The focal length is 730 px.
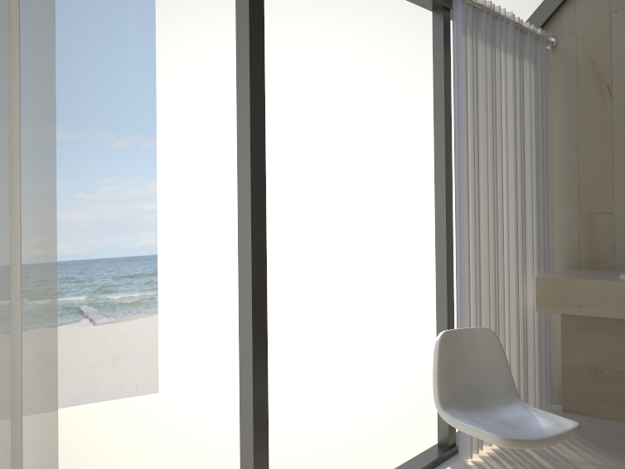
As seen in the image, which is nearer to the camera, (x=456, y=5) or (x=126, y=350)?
(x=456, y=5)

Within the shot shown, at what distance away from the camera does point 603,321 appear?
400 cm

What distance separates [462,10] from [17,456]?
102 inches

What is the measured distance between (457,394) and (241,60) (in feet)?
4.80

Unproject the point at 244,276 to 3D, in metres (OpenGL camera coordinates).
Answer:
(-0.21, -0.13, -2.29)

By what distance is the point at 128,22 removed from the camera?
1306cm

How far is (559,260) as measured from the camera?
167 inches

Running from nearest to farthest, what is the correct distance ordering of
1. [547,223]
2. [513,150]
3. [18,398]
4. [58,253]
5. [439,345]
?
[18,398]
[439,345]
[513,150]
[547,223]
[58,253]

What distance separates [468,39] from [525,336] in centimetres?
157

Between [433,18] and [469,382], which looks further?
[433,18]

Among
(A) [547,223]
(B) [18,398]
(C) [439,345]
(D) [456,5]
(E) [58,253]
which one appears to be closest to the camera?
(B) [18,398]

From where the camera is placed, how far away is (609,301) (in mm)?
3588

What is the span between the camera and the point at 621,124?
4.02 meters

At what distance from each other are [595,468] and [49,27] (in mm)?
2899

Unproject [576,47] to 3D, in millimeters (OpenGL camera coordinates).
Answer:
(1475, 1047, -4129)

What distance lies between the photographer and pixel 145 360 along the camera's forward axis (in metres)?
13.5

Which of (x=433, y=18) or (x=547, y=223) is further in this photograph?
(x=547, y=223)

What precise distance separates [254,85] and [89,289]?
11.3 m

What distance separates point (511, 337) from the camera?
12.2 ft

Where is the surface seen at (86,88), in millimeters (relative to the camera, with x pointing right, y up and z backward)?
(-3985, 2580, -12662)

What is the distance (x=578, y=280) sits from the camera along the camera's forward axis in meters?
3.67

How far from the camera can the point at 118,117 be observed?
13021 mm

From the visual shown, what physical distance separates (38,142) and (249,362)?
1043 mm
